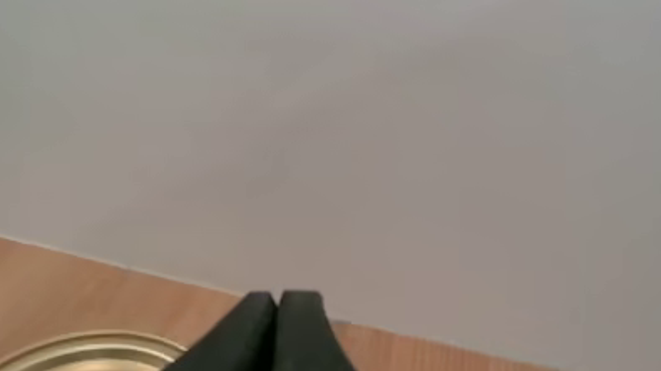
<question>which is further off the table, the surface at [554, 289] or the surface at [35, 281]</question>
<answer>the surface at [554, 289]</answer>
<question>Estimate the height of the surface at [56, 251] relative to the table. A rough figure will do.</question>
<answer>approx. 0 centimetres</answer>
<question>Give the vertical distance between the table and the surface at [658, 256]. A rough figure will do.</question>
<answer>approx. 13 centimetres</answer>
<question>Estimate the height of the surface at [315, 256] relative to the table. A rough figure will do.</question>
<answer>approx. 6 centimetres</answer>
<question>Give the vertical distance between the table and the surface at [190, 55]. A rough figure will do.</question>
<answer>approx. 22 centimetres</answer>
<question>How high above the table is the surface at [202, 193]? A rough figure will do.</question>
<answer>approx. 10 centimetres</answer>
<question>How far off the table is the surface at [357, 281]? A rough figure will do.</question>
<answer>approx. 4 centimetres</answer>
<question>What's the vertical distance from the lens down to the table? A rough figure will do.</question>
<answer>approx. 39 centimetres</answer>
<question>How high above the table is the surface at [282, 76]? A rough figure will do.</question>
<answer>approx. 22 centimetres</answer>
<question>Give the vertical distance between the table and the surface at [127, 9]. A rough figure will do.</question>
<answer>approx. 25 centimetres</answer>
